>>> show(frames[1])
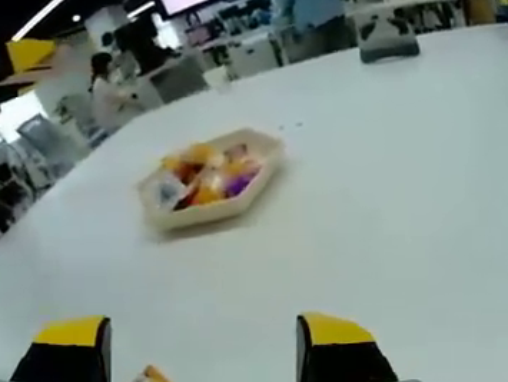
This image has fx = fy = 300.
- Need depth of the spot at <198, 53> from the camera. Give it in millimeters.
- 2009 millimeters
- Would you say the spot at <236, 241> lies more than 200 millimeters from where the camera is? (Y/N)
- Y
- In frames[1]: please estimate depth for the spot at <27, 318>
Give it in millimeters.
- 274 millimeters
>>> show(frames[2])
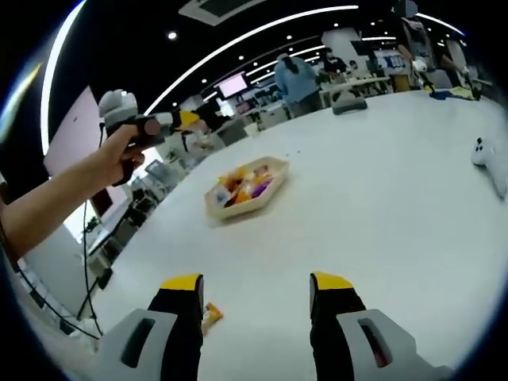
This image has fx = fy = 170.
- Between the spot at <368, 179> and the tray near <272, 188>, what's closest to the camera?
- the spot at <368, 179>
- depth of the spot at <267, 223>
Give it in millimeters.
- 269 millimeters
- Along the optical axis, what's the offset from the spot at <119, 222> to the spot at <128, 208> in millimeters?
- 99 millimeters
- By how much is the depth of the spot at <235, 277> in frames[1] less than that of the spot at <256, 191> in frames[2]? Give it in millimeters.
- 62 millimeters
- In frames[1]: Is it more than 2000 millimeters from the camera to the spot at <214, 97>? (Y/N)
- N
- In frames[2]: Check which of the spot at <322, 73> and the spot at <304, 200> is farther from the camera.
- the spot at <322, 73>
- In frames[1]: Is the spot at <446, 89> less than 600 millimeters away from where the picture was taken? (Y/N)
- Y
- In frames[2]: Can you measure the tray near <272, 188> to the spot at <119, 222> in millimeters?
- 689 millimeters
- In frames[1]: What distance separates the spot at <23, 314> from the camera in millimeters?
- 284 millimeters
